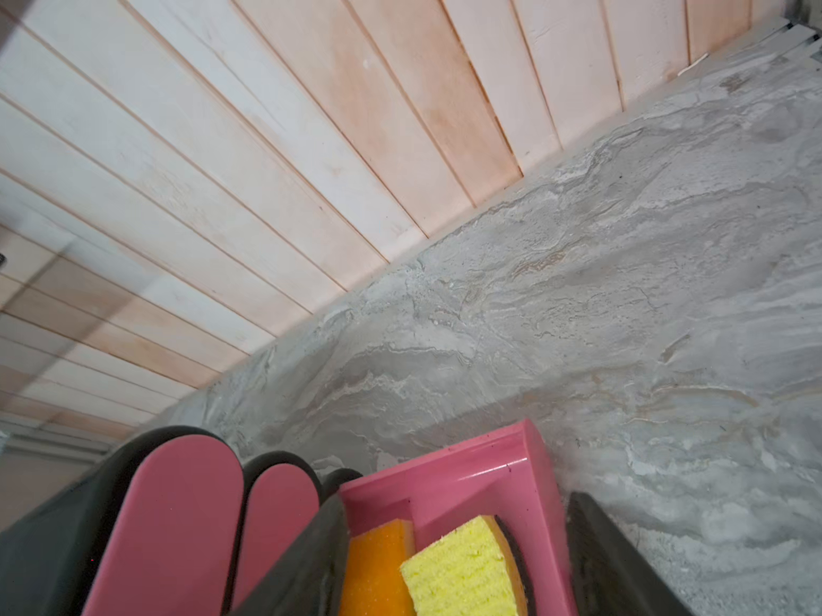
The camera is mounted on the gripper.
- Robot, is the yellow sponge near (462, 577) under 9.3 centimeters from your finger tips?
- No.
